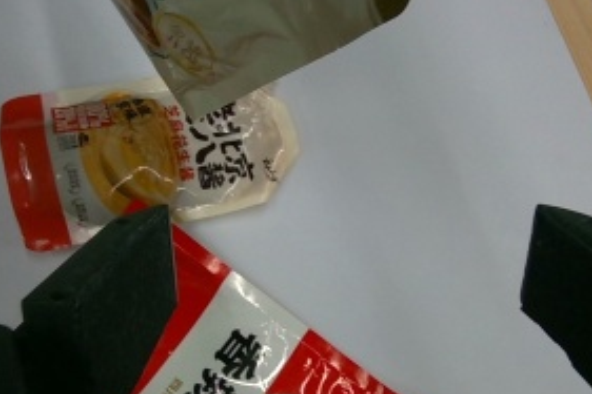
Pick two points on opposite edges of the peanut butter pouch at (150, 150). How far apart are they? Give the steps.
Real size ~ 16.1 cm
Endpoints: (6, 179), (291, 122)
Size in the image = sqrt((291 - 6)**2 + (179 - 122)**2) = 291 px
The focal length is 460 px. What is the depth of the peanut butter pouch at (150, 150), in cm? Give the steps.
Distance from the camera = focal length * real size / size in the image = 460 * 16.1 / 291 = 25.5 cm
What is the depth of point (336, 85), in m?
0.321
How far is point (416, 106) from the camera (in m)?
0.335
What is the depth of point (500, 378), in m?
0.302
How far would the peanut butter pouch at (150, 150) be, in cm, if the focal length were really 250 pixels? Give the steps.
Distance from the camera = focal length * real size / size in the image = 250 * 16.1 / 291 = 13.8 cm
